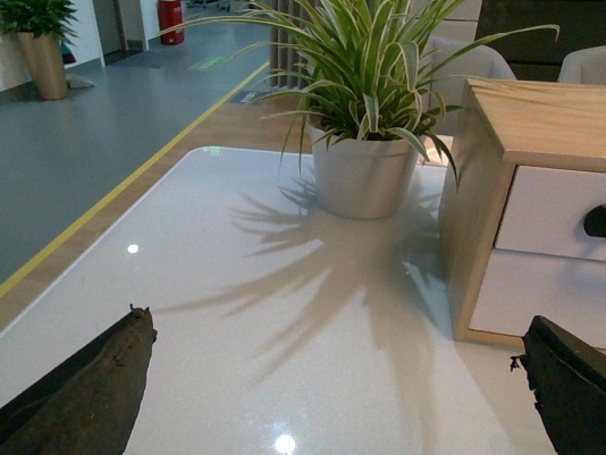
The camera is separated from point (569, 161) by 0.35 m.
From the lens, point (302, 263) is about 0.58 m away.
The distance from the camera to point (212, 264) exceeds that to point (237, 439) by 0.21 m.
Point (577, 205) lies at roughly 0.36 m from the camera.
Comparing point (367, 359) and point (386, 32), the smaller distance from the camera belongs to point (367, 359).
